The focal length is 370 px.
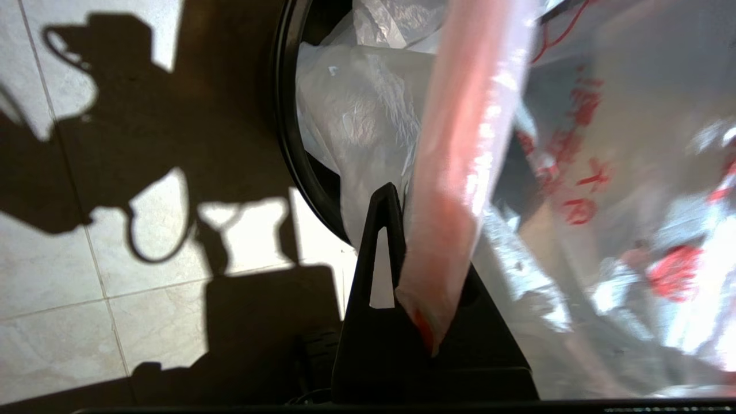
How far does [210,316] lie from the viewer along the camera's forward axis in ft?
1.656

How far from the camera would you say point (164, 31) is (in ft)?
1.278

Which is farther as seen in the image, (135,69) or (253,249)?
(253,249)

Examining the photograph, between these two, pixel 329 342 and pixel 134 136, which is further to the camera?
pixel 329 342

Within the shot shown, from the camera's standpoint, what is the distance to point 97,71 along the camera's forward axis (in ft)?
1.236

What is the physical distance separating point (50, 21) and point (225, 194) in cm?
23.0

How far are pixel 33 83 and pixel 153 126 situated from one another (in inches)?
4.16

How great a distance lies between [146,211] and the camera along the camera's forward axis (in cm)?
43.4

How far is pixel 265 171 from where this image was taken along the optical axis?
479 millimetres

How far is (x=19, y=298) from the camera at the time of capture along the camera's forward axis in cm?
40.7

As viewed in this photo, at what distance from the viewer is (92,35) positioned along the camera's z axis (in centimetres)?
36.7

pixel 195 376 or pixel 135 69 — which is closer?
pixel 135 69

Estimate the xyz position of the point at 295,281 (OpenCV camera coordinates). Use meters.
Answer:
(-0.102, 0.104, 0.548)

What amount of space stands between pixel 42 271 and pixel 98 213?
0.087 meters

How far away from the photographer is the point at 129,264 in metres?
0.444

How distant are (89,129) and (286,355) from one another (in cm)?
39.5

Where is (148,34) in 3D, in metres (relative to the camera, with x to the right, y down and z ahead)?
(-0.225, -0.182, 0.385)

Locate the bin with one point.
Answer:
(285, 132)
